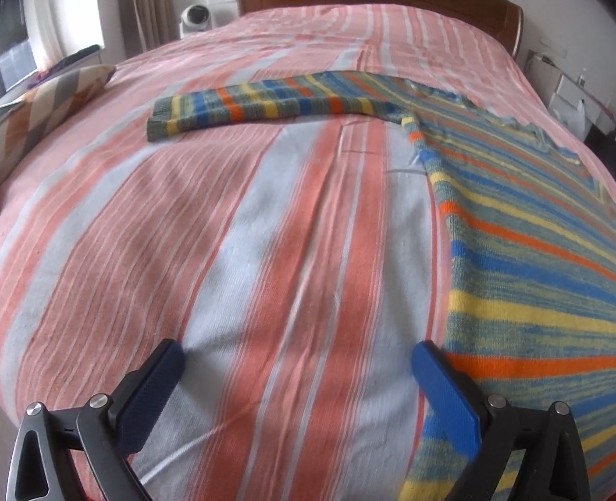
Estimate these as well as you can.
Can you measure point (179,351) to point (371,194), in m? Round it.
0.12 metres
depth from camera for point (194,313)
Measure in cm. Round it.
10 centimetres
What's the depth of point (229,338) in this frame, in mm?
98 millimetres
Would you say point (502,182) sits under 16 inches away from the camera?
yes
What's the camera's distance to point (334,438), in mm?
78 millimetres
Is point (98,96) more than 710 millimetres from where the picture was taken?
no
